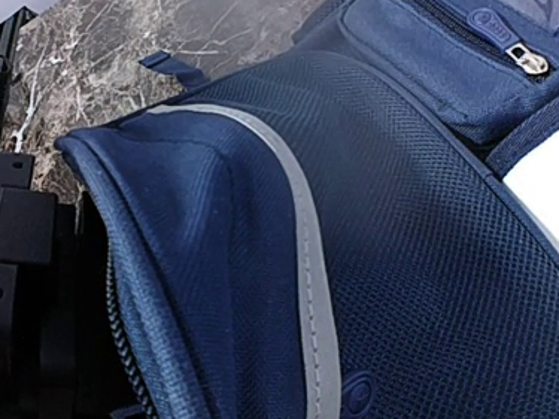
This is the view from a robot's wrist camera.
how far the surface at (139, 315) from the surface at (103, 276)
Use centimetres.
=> Just about 4cm.
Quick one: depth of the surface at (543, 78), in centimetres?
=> It's roughly 18cm from the lens.
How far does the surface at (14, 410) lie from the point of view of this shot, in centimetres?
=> The camera is 11cm from the surface at (14, 410).
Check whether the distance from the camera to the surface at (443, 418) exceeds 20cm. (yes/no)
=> no
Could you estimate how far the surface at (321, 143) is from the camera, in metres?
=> Somewhere near 0.20m.
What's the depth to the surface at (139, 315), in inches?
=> Roughly 3in from the viewpoint.
